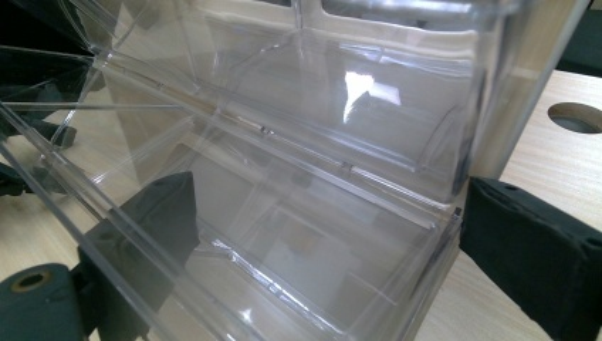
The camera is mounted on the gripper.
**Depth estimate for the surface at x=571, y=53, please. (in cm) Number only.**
82.5

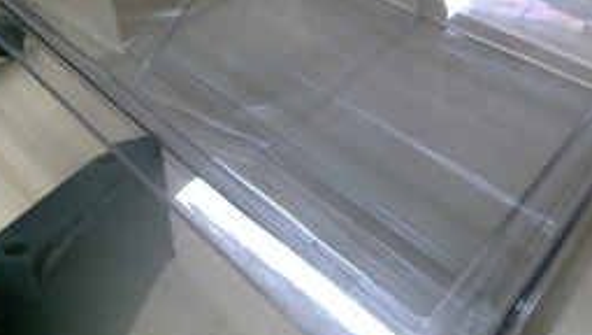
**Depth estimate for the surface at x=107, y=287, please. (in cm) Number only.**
7.6

